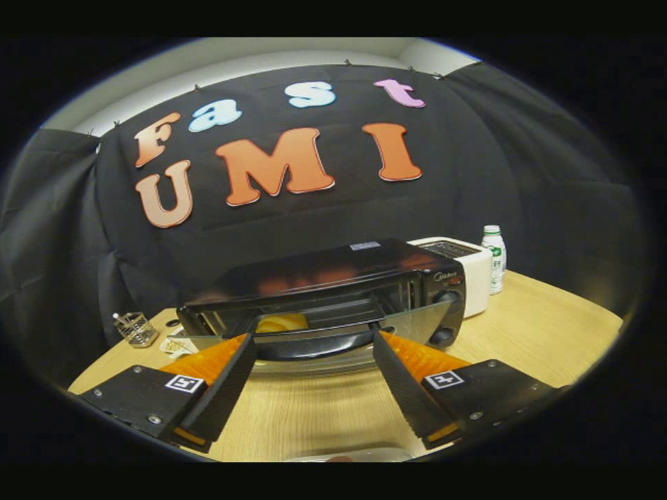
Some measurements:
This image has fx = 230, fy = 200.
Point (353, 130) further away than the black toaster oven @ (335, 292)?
Yes.
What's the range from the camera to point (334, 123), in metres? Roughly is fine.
0.68 metres.
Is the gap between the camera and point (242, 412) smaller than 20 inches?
Yes.
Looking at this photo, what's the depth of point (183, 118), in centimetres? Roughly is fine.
61 centimetres.
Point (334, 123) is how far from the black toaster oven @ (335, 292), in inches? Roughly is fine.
28 inches.
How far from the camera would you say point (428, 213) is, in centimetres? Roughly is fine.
79 centimetres.
